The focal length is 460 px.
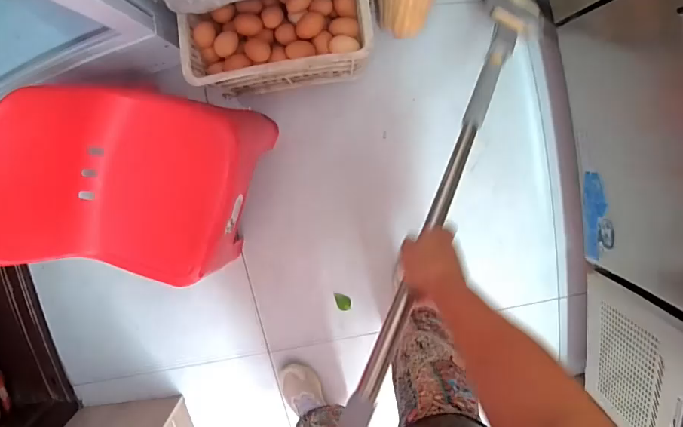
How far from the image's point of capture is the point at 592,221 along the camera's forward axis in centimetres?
92.4

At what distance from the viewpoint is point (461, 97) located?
1034 millimetres

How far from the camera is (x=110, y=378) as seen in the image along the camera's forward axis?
116.6 centimetres

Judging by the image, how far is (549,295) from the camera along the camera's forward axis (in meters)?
1.126

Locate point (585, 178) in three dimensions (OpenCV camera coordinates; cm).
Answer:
(53.3, -10.1, 92.8)

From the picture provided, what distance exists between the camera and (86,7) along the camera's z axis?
554mm

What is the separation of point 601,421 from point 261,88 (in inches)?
35.12

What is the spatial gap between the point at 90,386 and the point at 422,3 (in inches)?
53.33

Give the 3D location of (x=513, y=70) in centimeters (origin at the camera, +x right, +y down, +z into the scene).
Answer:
(41.9, -37.5, 106.8)

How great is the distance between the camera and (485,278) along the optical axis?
1159mm

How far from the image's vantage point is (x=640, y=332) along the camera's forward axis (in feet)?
2.454

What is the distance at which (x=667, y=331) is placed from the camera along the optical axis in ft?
2.159

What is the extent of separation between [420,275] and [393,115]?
622 millimetres

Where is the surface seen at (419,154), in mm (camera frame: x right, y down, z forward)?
(179, -143, 1076)

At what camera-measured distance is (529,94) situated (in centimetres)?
107.0

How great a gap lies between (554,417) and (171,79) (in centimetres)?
101.5
